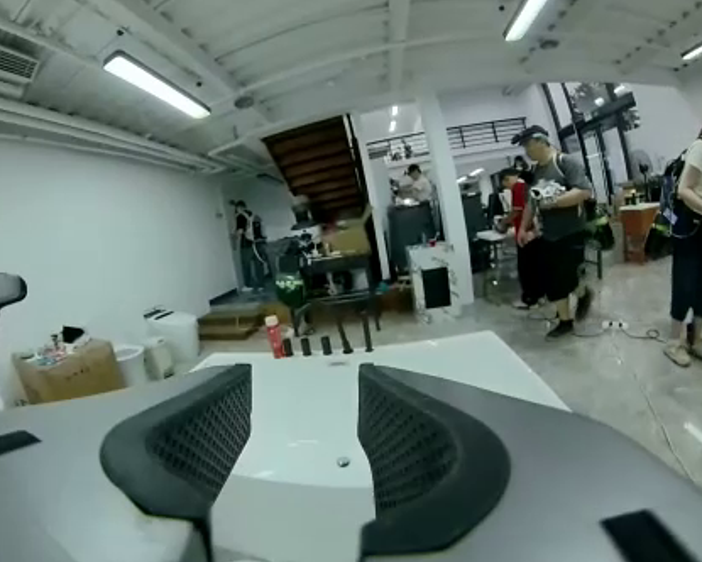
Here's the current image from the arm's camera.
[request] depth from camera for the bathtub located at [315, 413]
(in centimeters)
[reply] 86.6 cm from the camera.
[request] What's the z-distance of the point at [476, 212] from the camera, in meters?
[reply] 3.098 m or so.
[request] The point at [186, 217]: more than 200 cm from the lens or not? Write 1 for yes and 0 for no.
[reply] 1
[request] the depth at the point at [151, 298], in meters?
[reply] Its depth is about 2.529 m.
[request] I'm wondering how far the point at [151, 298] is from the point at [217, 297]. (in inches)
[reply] approx 52.2 in
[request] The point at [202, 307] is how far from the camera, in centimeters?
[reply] Its depth is about 345.7 cm.
